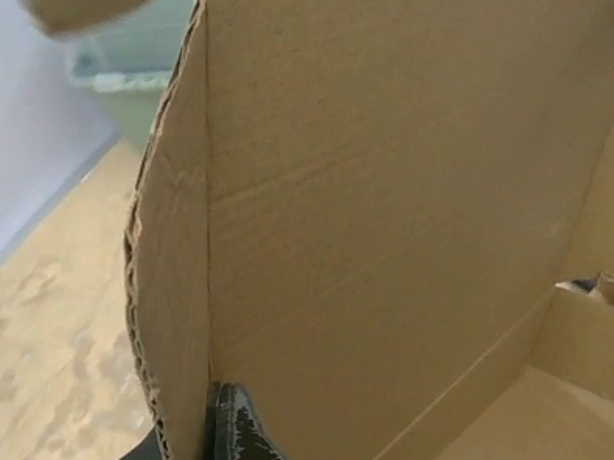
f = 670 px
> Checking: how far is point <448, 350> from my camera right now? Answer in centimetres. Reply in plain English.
Relative to the camera, point <448, 350> sits at a depth of 28.4 centimetres.
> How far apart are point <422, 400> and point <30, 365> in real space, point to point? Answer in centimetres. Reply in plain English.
The distance separating point <422, 400> and point <30, 365> is roughly 36.4 centimetres.
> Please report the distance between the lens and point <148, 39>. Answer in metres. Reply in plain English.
From the lens, point <148, 39> is about 0.524 metres away.
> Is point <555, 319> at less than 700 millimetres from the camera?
yes
